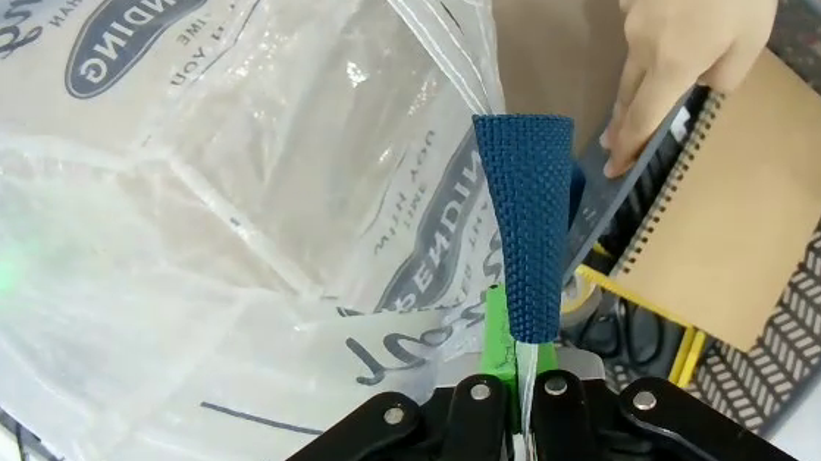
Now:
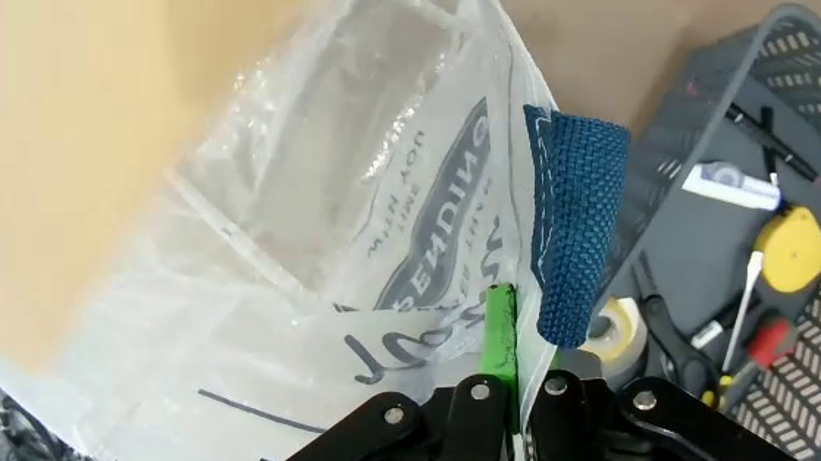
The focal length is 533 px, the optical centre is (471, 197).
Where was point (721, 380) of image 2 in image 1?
hidden
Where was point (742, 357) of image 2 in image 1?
hidden
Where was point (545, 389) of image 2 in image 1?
on the gripper
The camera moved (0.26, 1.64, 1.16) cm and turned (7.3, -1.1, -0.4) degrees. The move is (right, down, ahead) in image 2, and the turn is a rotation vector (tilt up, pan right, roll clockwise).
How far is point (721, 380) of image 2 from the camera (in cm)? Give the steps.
In image 1: hidden, so can't triangulate
Depth by eye ≈ 37.8 cm
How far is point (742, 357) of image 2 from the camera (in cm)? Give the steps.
In image 1: hidden, so can't triangulate
Depth by eye ≈ 38.1 cm
